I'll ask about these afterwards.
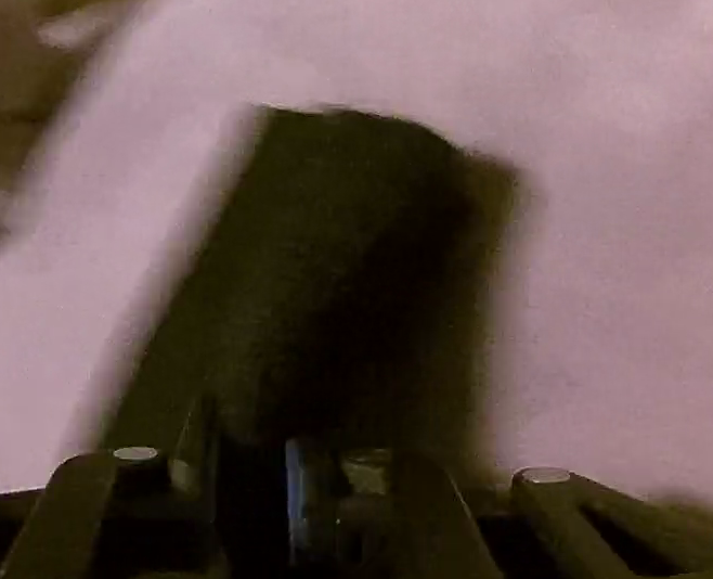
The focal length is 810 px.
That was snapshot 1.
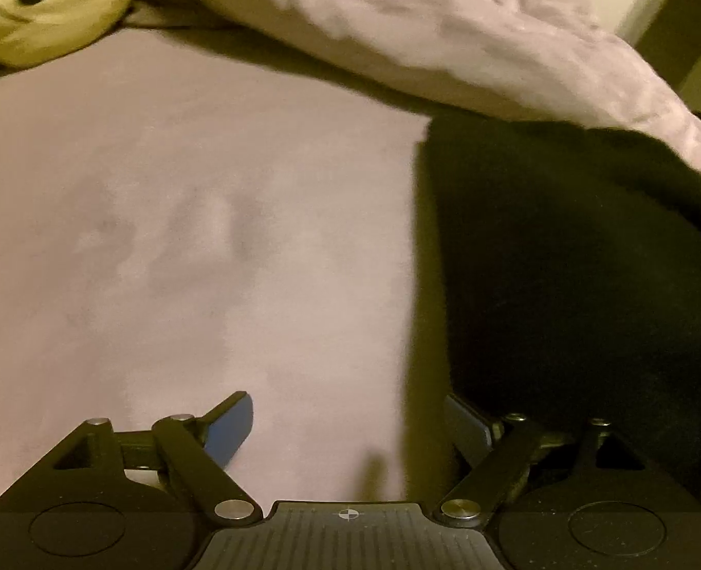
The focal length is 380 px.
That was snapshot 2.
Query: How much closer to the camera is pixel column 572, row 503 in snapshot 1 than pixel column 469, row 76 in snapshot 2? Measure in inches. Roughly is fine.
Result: 10
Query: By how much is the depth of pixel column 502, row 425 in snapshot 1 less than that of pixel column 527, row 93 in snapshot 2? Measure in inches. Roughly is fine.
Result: 8
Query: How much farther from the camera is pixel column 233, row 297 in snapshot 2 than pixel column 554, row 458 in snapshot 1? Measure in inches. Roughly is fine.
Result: 3
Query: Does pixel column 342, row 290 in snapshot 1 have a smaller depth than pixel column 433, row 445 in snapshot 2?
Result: yes
